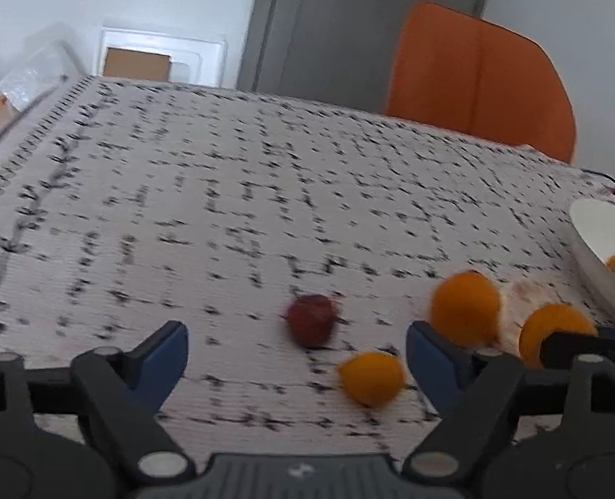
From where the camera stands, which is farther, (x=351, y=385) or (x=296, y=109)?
(x=296, y=109)

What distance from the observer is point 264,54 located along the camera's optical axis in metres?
1.587

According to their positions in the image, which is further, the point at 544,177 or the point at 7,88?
the point at 7,88

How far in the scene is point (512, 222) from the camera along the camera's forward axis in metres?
0.378

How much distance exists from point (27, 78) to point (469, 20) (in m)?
1.354

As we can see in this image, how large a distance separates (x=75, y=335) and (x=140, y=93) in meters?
0.318

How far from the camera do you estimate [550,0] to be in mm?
1224

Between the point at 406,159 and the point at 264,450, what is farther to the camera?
the point at 406,159

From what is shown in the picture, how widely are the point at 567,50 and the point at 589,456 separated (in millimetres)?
1496

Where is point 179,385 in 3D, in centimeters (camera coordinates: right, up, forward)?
(-5.0, -5.5, 17.5)

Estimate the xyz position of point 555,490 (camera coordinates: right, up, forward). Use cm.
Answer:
(3.4, -3.4, 5.1)

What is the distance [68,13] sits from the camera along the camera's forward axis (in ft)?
4.452

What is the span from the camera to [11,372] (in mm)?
80

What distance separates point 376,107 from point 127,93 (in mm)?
1509

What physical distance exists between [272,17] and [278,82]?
252 millimetres

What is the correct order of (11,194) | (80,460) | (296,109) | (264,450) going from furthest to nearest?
(296,109), (11,194), (264,450), (80,460)

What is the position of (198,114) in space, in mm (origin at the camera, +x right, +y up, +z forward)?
(-100, 123, 404)

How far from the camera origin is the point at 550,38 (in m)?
1.250

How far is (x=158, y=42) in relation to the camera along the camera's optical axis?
4.842ft

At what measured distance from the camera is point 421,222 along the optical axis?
33.1 cm

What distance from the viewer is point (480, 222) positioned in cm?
35.7

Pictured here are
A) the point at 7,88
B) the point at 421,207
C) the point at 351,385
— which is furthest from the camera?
the point at 7,88

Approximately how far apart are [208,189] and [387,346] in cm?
15.6
